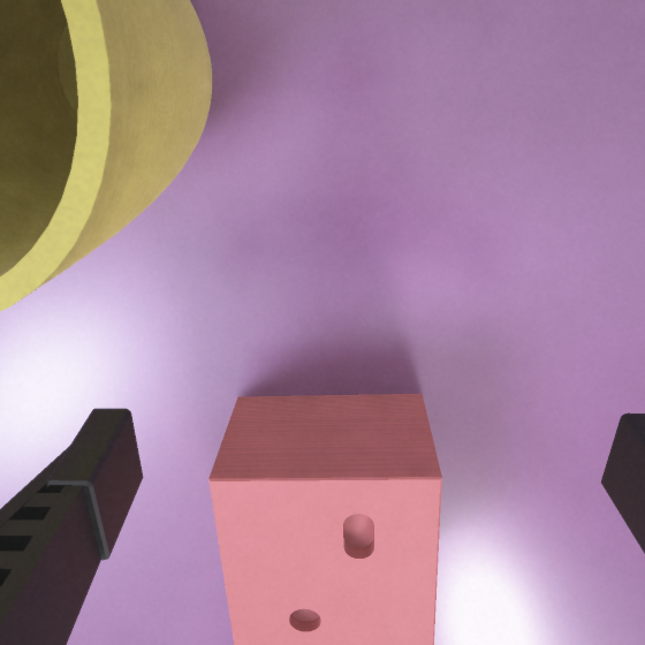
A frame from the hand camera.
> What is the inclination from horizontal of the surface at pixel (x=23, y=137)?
Roughly 78 degrees
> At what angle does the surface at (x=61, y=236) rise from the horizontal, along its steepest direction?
Roughly 0 degrees
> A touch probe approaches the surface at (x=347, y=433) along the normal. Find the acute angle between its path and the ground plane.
Roughly 0 degrees
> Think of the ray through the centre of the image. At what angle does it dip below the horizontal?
Roughly 67 degrees
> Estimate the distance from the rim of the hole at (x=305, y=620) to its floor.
Roughly 0.4 cm
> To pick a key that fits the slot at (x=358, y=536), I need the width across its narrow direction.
Roughly 0.8 cm
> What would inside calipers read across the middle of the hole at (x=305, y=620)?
Roughly 1.0 cm
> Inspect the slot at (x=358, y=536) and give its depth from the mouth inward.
Roughly 0.4 cm
